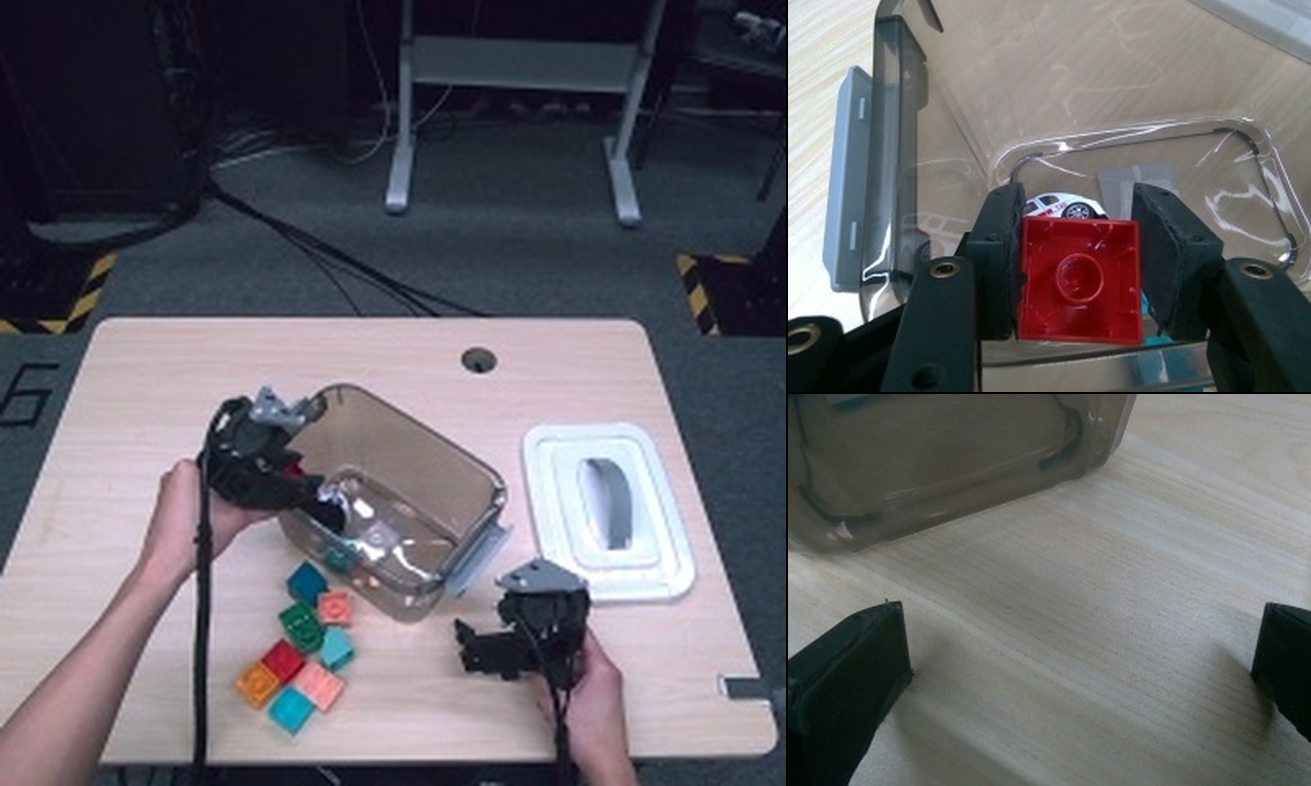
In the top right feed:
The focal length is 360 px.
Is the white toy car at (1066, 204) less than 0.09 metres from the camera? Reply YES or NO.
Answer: NO.
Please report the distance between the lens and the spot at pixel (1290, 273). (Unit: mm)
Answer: 215
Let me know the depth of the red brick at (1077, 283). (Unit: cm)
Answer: 9.3
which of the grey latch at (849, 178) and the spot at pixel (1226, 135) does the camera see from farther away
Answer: spot at pixel (1226, 135)
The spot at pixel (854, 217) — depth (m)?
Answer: 0.122
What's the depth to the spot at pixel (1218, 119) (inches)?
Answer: 10.1
